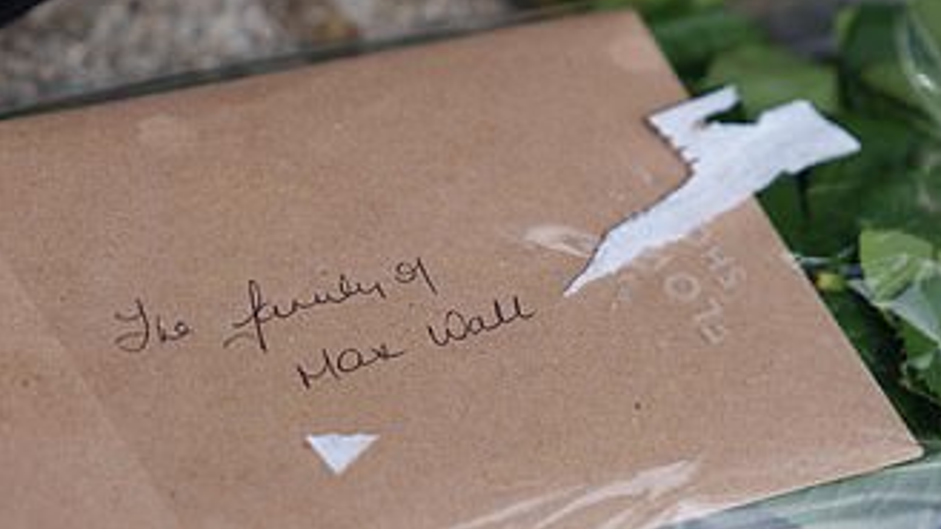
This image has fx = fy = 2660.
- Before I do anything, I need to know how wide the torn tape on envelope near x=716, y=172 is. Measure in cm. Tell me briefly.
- Probably around 2.3 cm.
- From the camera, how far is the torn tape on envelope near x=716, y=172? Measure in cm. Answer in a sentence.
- The camera is 51.5 cm from the torn tape on envelope near x=716, y=172.
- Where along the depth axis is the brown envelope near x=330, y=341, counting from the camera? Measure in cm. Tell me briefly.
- Around 47.2 cm.
